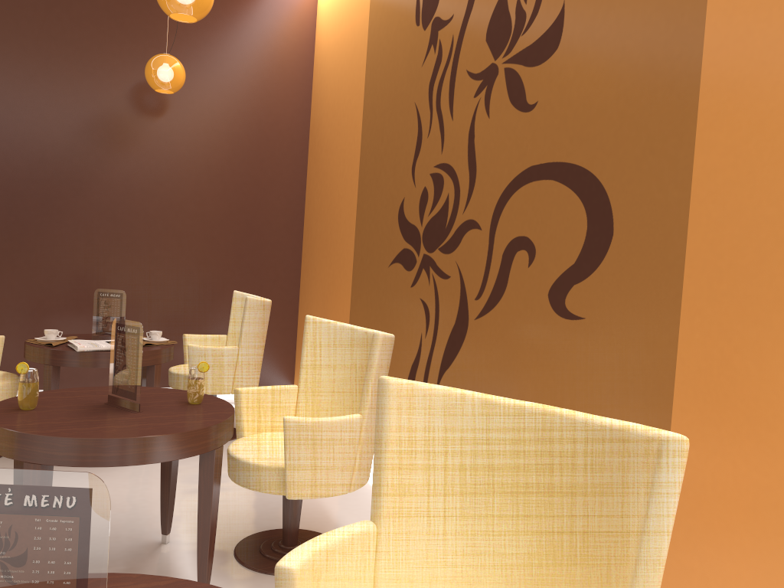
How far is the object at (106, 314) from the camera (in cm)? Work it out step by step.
Edge pixels: (108, 288), (108, 335)
Actual size ~ 29.9 cm
Apparent size = 335 - 288 = 47 px
Focal length ~ 680 px
Depth = focal length * actual size / apparent size = 680 * 29.9 / 47 = 432.6 cm
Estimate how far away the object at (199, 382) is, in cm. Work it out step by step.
Edge pixels: (201, 361), (194, 404)
Actual size ~ 17.8 cm
Apparent size = sqrt((201 - 194)**2 + (404 - 361)**2) = 44 px
Depth = focal length * actual size / apparent size = 680 * 17.8 / 44 = 275.1 cm
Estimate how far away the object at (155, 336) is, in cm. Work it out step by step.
Edge pixels: (143, 339), (168, 338)
Actual size ~ 16.3 cm
Apparent size = sqrt((168 - 143)**2 + (339 - 338)**2) = 25 px
Depth = focal length * actual size / apparent size = 680 * 16.3 / 25 = 443.4 cm
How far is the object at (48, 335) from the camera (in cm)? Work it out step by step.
Edge pixels: (34, 338), (66, 337)
Actual size ~ 19.7 cm
Apparent size = sqrt((66 - 34)**2 + (338 - 337)**2) = 32 px
Depth = focal length * actual size / apparent size = 680 * 19.7 / 32 = 418.6 cm
